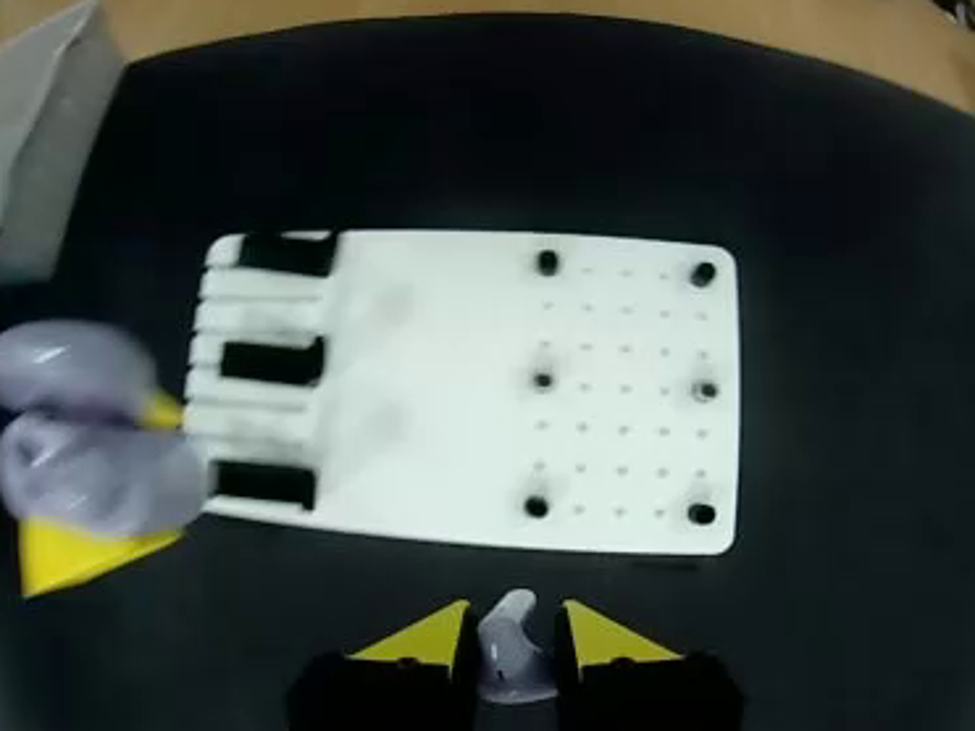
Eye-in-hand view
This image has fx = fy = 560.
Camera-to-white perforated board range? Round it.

27 cm

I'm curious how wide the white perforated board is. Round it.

16 cm

